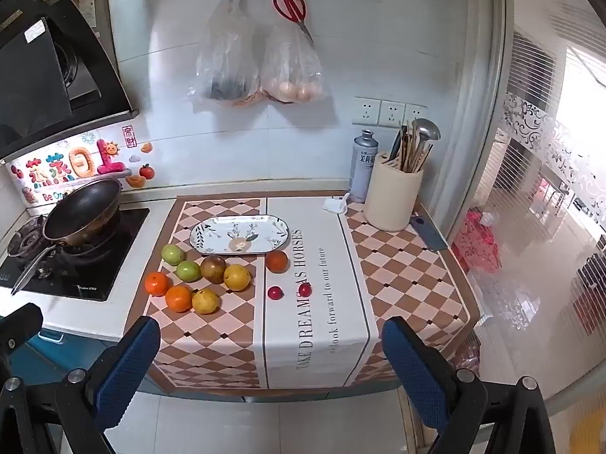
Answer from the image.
- If this photo were rotated 360 degrees, which side would the black wok be on, right or left?
- left
- Is the black wok farther from the left or right edge of the photo?
- right
